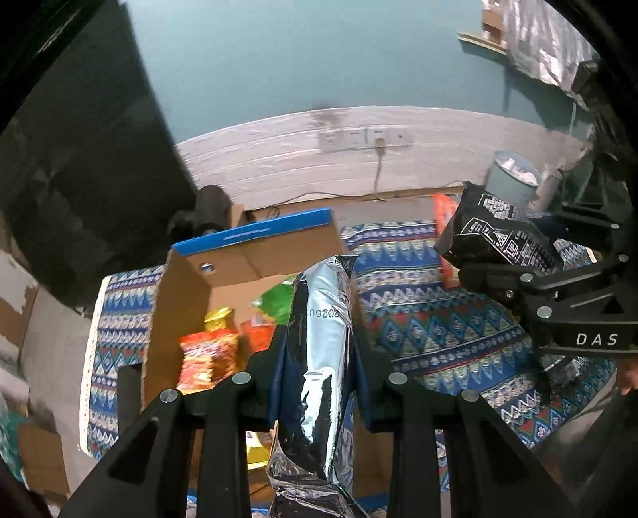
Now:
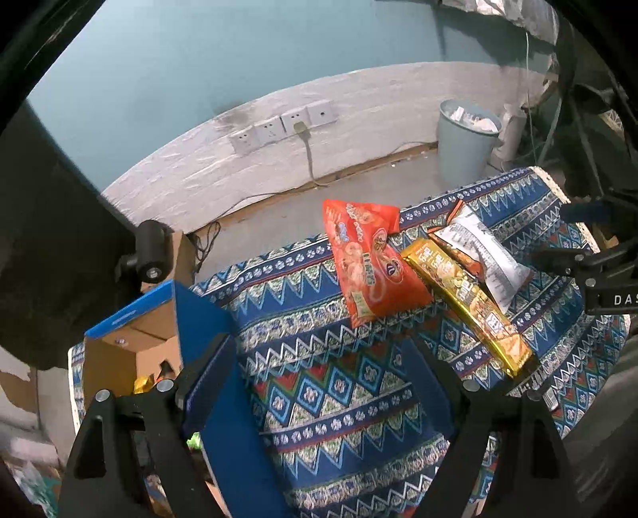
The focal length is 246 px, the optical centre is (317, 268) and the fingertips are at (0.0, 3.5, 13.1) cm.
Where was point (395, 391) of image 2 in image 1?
[474, 341]
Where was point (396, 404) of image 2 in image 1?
[474, 352]
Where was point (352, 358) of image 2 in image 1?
[445, 311]
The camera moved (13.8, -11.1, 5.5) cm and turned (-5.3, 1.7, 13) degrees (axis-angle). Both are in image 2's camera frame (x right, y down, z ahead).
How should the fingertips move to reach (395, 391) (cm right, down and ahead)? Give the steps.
Match in image 1: (474, 341)
Lens distortion: too large to triangulate
Depth by eye ≈ 23.9 cm
Right of the camera ≈ 8.6 cm
Down from the camera ≈ 13.6 cm
Offset = (right, down, depth) − fingertips = (8.6, 13.6, 23.9) − (0.0, 3.5, 13.1) = (8.6, 10.1, 10.8) cm
If I closed now, would that point be between the fingertips? no
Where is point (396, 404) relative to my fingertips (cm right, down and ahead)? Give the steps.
Match in image 1: (474, 352)
Lens distortion: too large to triangulate
Depth by eye ≈ 23.0 cm
Right of the camera ≈ 8.6 cm
Down from the camera ≈ 14.9 cm
Offset = (right, down, depth) − fingertips = (8.6, 14.9, 23.0) − (0.0, 3.5, 13.1) = (8.6, 11.4, 9.9) cm
If I closed now, would that point be between the fingertips? no
